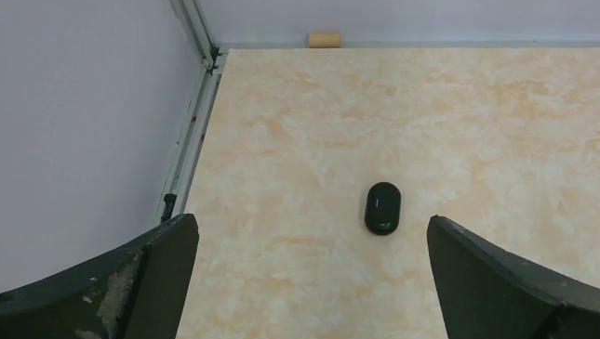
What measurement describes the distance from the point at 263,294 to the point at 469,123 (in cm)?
34.6

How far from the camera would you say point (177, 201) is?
54.3 centimetres

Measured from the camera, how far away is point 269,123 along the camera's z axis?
574mm

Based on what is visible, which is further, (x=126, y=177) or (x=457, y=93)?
(x=457, y=93)

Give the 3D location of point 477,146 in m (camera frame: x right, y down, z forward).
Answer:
(0.230, -0.030, 0.514)

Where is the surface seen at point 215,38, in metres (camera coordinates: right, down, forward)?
(-0.144, -0.224, 0.691)

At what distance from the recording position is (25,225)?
0.353 m

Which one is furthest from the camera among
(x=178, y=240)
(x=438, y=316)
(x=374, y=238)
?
(x=374, y=238)

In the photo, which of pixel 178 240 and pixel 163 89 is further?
pixel 163 89

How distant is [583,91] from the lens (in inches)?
21.27

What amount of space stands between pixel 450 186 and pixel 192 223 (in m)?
0.410

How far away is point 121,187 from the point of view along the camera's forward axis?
490 mm

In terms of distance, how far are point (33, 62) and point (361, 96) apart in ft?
1.295

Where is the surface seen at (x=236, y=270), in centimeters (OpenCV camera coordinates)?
(-7.3, 11.7, 46.6)

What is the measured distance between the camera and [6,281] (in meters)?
0.335

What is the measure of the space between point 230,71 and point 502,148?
0.414 metres

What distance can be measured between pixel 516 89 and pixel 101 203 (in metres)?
0.558

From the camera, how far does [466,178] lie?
19.39 inches

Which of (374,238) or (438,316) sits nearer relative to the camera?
(438,316)

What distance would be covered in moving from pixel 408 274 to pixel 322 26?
41.3cm

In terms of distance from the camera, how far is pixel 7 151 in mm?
334

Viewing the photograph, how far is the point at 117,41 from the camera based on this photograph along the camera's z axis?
47.6 cm

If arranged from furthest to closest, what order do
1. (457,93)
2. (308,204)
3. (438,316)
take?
(457,93), (308,204), (438,316)
